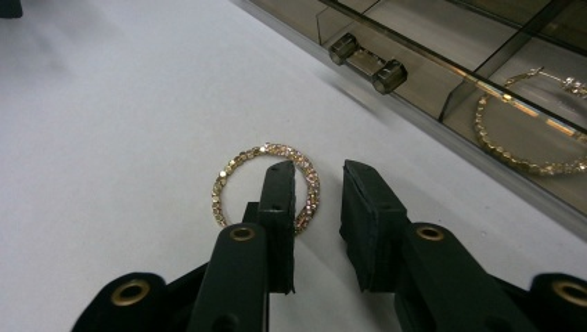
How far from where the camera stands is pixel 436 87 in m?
0.110

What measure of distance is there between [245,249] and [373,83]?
8.7 cm

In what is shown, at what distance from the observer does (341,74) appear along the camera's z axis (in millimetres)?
146

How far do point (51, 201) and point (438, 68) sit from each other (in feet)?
0.561

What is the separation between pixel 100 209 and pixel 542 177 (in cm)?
17.3

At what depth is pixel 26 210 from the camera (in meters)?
0.136

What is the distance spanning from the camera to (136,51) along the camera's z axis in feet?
0.597

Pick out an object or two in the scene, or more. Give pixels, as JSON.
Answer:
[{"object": "ring", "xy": [313, 188]}]

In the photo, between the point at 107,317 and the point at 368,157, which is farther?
the point at 368,157

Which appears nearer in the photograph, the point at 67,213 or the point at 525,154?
the point at 525,154

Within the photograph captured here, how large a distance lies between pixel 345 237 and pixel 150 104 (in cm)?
12.1

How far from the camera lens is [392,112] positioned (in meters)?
0.130

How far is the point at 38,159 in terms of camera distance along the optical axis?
0.495ft

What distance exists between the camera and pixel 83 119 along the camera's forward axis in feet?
0.526

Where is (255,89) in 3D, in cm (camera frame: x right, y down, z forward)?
(-1.9, -3.8, 15.0)

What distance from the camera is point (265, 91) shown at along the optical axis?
148mm

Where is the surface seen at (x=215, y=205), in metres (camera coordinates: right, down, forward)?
(-0.031, 0.016, 0.122)

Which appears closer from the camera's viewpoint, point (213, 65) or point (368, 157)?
point (368, 157)
